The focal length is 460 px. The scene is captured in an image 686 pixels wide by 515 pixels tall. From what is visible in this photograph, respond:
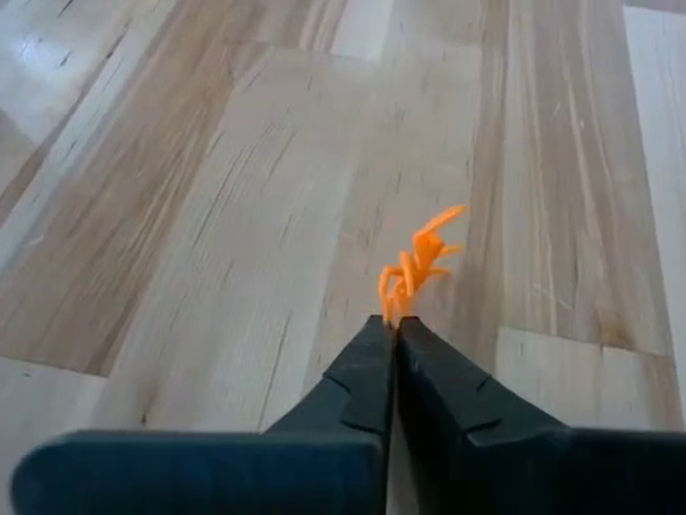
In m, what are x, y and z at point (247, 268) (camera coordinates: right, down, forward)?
(-0.025, 0.003, 0.121)

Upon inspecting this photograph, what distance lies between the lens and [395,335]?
96 millimetres

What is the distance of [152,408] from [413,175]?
0.301 feet

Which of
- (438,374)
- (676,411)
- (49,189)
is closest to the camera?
(438,374)

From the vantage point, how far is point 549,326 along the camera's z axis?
0.115 m

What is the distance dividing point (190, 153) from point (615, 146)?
0.131 meters

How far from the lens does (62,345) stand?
0.110 metres

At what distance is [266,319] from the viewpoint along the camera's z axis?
0.115 metres

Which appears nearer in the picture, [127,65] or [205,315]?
[205,315]

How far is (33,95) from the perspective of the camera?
14.6 centimetres

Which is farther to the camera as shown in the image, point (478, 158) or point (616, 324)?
point (478, 158)

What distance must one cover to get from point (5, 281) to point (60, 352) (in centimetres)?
2.6

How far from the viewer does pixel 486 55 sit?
0.161 meters

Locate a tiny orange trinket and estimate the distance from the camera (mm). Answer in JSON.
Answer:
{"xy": [415, 262], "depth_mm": 122}

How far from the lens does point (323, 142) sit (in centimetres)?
14.1

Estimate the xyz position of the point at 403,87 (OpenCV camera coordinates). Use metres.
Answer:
(0.020, -0.056, 0.152)

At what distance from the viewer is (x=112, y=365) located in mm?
108
